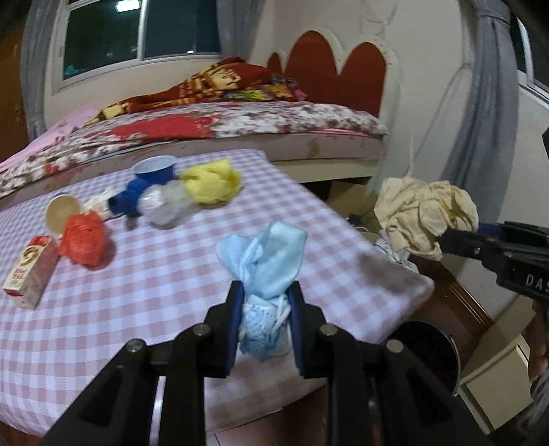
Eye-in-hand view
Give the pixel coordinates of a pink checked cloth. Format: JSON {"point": [162, 274]}
